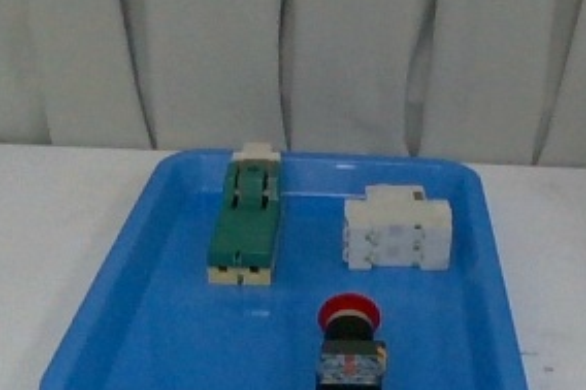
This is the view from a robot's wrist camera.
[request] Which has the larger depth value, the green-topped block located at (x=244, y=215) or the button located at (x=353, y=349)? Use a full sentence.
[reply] Of the green-topped block located at (x=244, y=215) and the button located at (x=353, y=349), the more distant from the viewpoint is the green-topped block.
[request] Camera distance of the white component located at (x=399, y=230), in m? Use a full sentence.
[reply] The distance from the camera to the white component located at (x=399, y=230) is 0.585 m.
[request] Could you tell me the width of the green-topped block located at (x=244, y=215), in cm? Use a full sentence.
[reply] Measured across, the green-topped block located at (x=244, y=215) comes to 4.5 cm.
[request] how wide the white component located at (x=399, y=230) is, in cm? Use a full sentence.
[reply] Measured across, the white component located at (x=399, y=230) comes to 7.6 cm.
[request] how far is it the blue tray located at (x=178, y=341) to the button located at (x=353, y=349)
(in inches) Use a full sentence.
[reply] As the crow flies, the blue tray located at (x=178, y=341) to the button located at (x=353, y=349) is 5.1 in.
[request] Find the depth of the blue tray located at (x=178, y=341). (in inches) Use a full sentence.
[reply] Relative to the camera, the blue tray located at (x=178, y=341) sits at a depth of 20.9 in.
